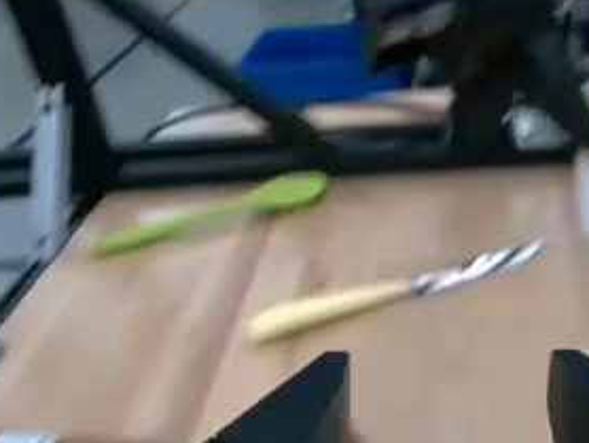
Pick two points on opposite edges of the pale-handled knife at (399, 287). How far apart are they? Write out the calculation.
Real size ≈ 21.6 cm
Opposite edges: (246, 331), (539, 247)
Size in the image = √((539 − 246)² + (331 − 247)²) = 305 px
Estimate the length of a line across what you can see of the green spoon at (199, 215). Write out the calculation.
Real size ≈ 20.0 cm
Opposite edges: (94, 246), (326, 180)
Size in the image = √((326 − 94)² + (246 − 180)²) = 241 px
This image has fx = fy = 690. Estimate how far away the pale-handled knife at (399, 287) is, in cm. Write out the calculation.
Distance from the camera = focal length × real size / size in the image = 690 × 21.6 / 305 = 48.9 cm
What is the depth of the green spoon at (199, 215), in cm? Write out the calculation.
Distance from the camera = focal length × real size / size in the image = 690 × 20.0 / 241 = 57.3 cm
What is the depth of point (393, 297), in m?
0.473
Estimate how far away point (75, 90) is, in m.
0.598
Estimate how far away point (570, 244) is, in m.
0.500
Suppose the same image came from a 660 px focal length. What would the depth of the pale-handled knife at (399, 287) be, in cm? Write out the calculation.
Distance from the camera = focal length × real size / size in the image = 660 × 21.6 / 305 = 46.7 cm
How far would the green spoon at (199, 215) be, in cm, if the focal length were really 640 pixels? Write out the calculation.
Distance from the camera = focal length × real size / size in the image = 640 × 20.0 / 241 = 53.1 cm
